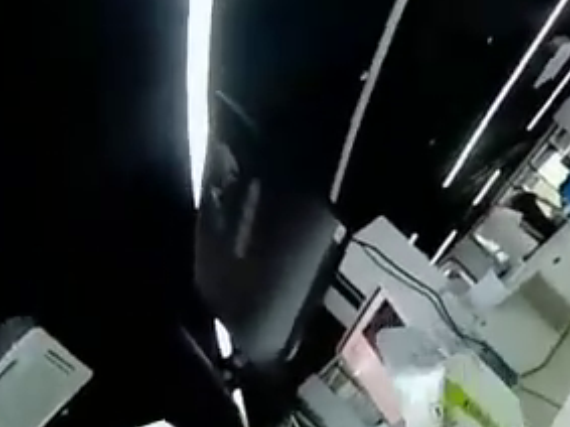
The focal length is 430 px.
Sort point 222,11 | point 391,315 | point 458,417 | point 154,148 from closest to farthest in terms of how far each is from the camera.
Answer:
point 458,417 → point 391,315 → point 222,11 → point 154,148

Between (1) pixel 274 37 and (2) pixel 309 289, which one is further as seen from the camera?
(1) pixel 274 37

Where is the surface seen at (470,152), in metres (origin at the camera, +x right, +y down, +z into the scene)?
(2.365, -0.891, 5.239)

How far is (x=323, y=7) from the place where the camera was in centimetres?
255.3

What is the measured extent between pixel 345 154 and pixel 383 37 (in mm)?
1225

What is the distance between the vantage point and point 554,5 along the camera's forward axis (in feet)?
12.264

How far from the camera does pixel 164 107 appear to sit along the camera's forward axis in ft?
7.896

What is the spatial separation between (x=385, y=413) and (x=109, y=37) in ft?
6.752

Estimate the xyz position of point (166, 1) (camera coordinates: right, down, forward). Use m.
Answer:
(-0.678, -1.101, 1.952)

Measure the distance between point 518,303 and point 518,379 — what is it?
740 mm

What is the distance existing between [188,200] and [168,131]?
0.599 m

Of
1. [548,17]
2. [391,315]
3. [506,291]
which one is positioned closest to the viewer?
[391,315]

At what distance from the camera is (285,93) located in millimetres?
2967

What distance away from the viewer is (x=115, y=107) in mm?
2196

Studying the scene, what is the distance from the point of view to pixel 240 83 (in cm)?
267.5

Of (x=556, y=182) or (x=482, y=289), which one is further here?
(x=556, y=182)

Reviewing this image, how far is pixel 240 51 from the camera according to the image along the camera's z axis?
8.138 ft

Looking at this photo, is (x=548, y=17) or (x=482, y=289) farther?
(x=548, y=17)

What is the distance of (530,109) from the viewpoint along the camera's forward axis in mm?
5212

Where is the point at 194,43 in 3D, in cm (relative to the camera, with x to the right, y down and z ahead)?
(-45.4, -78.3, 182.8)

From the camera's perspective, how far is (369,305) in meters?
0.758

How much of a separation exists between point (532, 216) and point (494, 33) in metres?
2.110

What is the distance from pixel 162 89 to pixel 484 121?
4.091 meters
